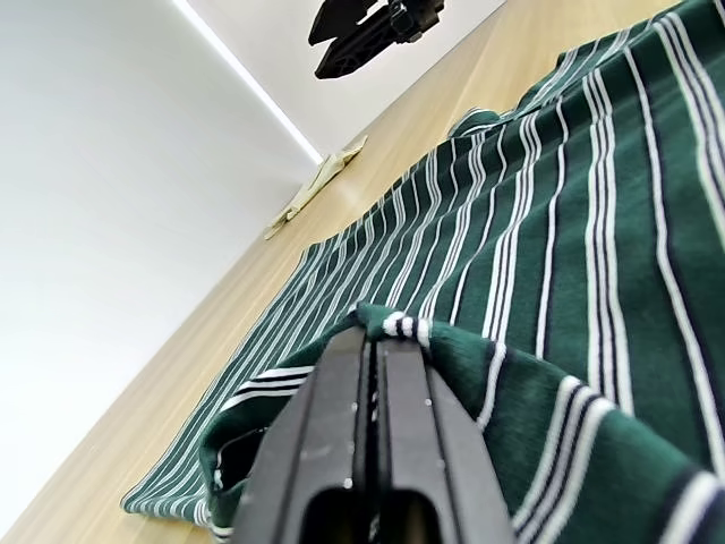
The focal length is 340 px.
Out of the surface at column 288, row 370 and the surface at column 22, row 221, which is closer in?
surface at column 288, row 370
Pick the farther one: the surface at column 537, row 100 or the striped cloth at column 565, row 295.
surface at column 537, row 100
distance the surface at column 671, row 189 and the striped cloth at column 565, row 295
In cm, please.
4.8
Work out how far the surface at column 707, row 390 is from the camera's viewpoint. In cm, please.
7.4
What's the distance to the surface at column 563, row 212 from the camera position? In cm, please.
15.0
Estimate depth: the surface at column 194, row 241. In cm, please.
76.6
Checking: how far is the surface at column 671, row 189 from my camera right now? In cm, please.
11.3
